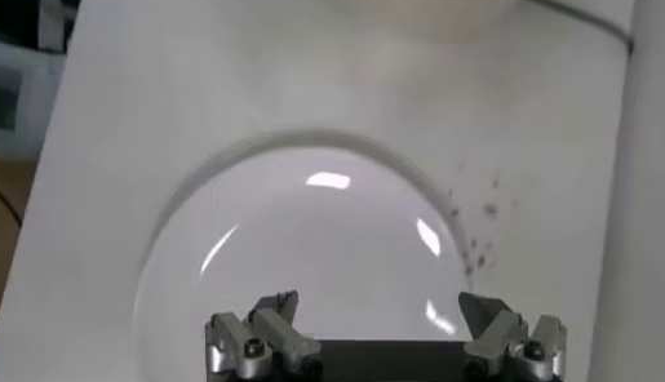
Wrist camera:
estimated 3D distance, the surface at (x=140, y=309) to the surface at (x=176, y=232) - 7.3 centimetres
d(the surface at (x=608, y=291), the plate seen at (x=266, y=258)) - 39.3 centimetres
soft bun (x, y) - not in frame
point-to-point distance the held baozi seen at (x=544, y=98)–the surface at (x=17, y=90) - no held baozi in this image
